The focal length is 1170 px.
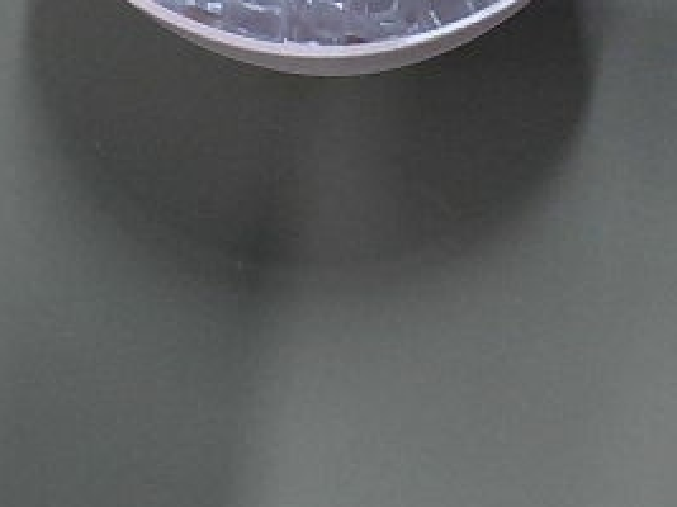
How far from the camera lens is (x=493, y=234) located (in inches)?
16.44

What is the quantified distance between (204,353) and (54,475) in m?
0.07

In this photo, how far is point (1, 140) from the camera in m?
0.43

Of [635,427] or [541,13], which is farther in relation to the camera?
[541,13]

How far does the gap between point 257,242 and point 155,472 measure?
0.292 ft

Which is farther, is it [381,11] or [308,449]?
[308,449]

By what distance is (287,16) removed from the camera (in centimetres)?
37.5

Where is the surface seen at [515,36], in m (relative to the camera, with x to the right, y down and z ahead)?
(0.064, -0.078, 0.431)

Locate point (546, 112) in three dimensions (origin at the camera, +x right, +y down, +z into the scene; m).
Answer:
(0.075, -0.050, 0.425)

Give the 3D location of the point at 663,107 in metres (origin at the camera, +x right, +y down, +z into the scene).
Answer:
(0.116, -0.052, 0.423)

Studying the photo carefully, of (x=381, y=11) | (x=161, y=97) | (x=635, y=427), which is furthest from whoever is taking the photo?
(x=161, y=97)

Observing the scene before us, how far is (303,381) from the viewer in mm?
411

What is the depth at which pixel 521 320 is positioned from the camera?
412mm

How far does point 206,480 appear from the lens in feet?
1.33

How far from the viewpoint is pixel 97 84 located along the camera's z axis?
0.43m

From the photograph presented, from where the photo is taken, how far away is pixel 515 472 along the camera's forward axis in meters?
0.40

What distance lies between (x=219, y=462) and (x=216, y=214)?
0.09 metres

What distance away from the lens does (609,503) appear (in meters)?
0.40

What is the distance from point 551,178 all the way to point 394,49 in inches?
4.41

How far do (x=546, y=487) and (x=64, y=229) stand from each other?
19.4 centimetres

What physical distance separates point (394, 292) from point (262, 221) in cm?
5.3

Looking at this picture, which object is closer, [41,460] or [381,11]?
[381,11]

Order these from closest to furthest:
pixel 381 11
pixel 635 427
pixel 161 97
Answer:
1. pixel 381 11
2. pixel 635 427
3. pixel 161 97
